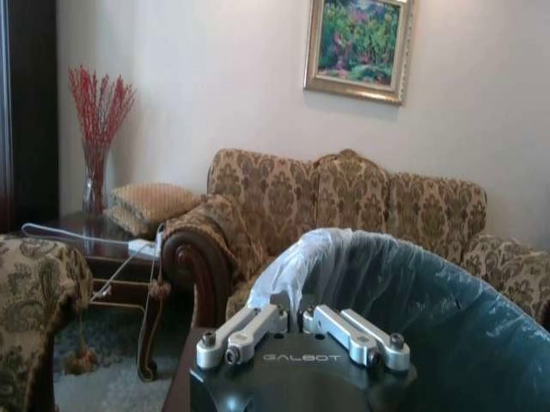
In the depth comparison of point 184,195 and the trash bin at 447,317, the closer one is the trash bin at 447,317.
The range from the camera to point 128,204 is 1.6 meters.
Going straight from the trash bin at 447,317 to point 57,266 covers 1.0 meters.
